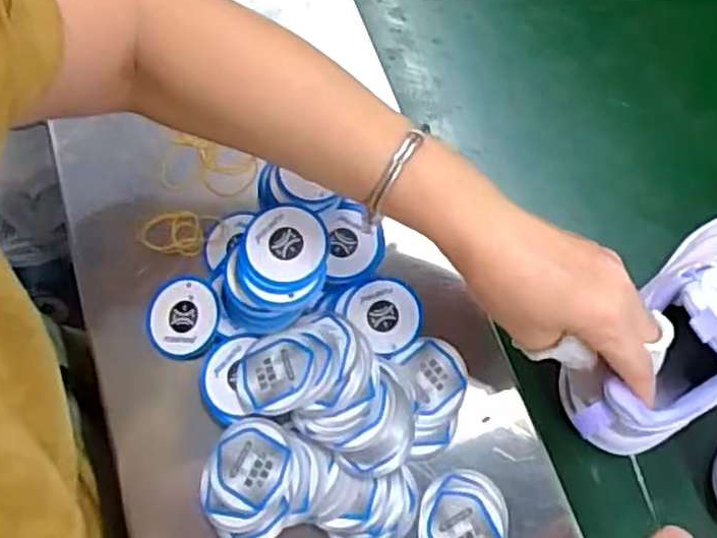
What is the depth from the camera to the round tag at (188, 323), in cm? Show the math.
Edges: (183, 277), (183, 360)
Physical span across the line of sight ≈ 5.1 cm
Span in the image = 360 − 277 = 83 px
Focal length ≈ 710 px
Distance from the camera = focal length × physical span / span in the image = 710 × 5.1 / 83 = 43.6 cm
